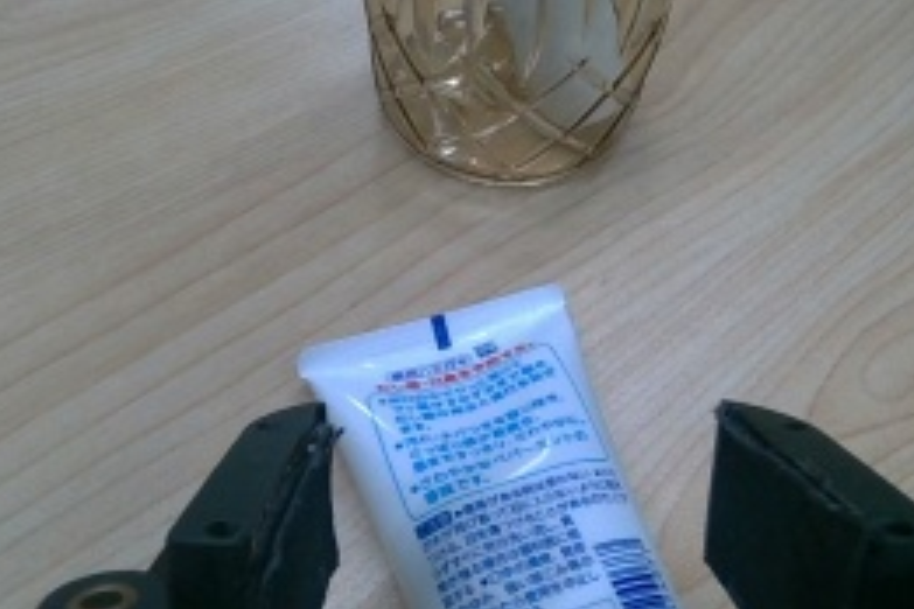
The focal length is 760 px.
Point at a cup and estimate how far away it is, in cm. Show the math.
Location: (513, 85)
Endpoints: (379, 91), (639, 91)
Span in pixels = 639 − 379 = 260 px
Physical span ≈ 6.3 cm
Distance from the camera = focal length × physical span ÷ span in pixels = 760 × 6.3 ÷ 260 = 18.4 cm
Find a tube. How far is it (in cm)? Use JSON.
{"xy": [541, 558], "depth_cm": 13.1}
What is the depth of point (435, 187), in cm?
19.7
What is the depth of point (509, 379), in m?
0.158
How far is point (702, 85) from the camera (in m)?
0.214
